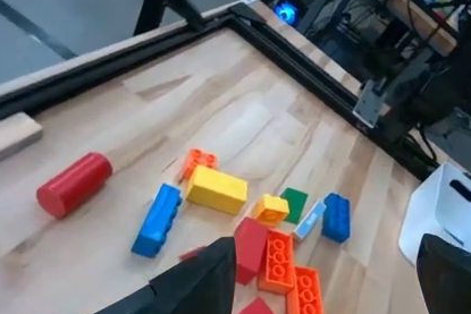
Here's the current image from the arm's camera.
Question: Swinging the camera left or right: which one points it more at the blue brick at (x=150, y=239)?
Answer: left

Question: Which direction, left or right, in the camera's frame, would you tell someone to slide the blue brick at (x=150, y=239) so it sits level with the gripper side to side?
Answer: right

